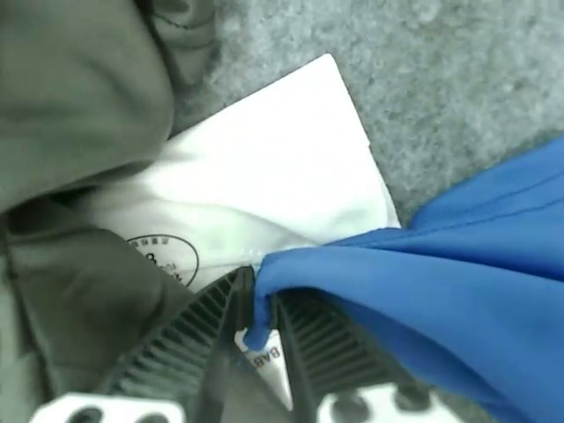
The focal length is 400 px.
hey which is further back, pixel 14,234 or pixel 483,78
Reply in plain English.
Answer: Ranking pixel 14,234 and pixel 483,78 by depth, the farther comes out as pixel 483,78.
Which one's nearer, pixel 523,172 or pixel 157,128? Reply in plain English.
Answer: Looking at pixel 523,172 and pixel 157,128, what sits nearer the lens is pixel 157,128.
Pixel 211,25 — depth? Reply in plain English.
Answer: The estimated depth of pixel 211,25 from the camera is 0.104 m.
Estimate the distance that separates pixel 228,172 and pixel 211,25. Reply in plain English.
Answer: From pixel 228,172 to pixel 211,25 it is 0.038 m.
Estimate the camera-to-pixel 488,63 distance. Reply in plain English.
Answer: The z-distance from the camera to pixel 488,63 is 0.123 m.
